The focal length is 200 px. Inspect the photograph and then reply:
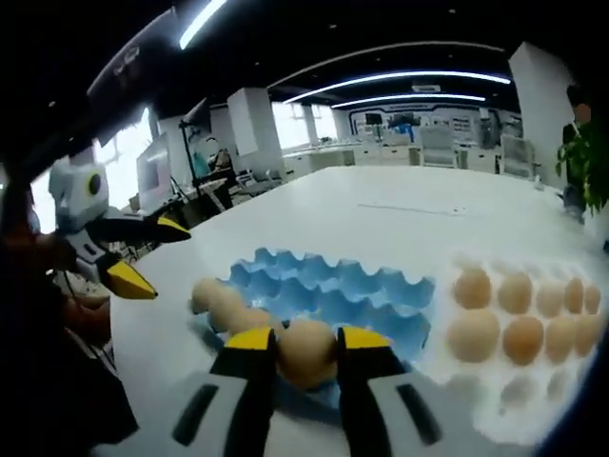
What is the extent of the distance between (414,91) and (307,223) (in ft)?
22.262

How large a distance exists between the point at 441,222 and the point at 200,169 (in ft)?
6.144

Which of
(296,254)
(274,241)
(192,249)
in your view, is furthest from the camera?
(192,249)

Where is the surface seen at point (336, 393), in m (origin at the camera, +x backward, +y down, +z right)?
(-0.097, 0.101, 0.019)

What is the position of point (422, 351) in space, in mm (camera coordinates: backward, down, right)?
(-104, 81, 80)

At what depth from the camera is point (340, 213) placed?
0.452 m

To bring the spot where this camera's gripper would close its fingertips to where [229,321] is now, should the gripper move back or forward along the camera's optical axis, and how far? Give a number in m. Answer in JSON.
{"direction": "forward", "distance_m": 0.025}

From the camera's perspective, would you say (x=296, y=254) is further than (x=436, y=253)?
Yes

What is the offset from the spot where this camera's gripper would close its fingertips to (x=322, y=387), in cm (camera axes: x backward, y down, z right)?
(2.5, 4.3, -0.2)

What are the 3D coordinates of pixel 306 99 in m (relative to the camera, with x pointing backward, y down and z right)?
(-5.347, -4.379, -0.010)

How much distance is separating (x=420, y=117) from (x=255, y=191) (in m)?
6.603

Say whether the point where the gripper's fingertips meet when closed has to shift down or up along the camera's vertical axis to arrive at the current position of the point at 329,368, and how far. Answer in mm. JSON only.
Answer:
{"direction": "down", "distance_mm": 19}

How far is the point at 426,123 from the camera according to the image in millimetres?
5300

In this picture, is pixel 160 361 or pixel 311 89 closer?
pixel 160 361

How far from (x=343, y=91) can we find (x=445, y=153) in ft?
16.498

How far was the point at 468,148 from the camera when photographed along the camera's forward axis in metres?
1.798

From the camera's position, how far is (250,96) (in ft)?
11.451

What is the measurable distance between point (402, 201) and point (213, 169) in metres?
2.559

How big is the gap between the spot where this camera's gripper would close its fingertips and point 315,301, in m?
0.059

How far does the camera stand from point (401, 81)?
4.125m

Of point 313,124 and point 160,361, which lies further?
point 313,124

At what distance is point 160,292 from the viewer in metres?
0.281

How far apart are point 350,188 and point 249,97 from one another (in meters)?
4.283

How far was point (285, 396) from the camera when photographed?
0.398 ft

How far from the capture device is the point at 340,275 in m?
0.215

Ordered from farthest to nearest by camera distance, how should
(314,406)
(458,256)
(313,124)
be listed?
1. (313,124)
2. (458,256)
3. (314,406)

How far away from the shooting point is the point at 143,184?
0.611 m
